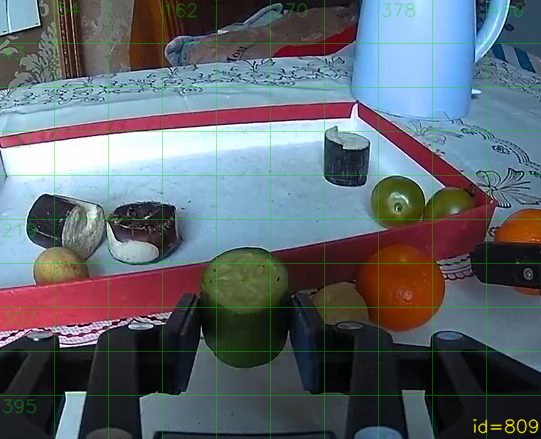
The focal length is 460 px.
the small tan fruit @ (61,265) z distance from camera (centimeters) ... 20.6
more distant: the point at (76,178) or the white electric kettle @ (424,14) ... white electric kettle @ (424,14)
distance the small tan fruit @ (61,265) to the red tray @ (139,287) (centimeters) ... 4.4
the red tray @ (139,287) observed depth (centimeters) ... 19.9
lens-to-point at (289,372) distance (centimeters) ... 19.0
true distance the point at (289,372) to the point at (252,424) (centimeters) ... 3.1
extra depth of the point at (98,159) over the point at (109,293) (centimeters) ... 15.3
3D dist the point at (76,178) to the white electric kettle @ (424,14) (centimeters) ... 38.4
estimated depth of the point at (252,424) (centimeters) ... 16.7
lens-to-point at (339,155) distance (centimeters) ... 32.1
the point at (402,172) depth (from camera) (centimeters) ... 34.6
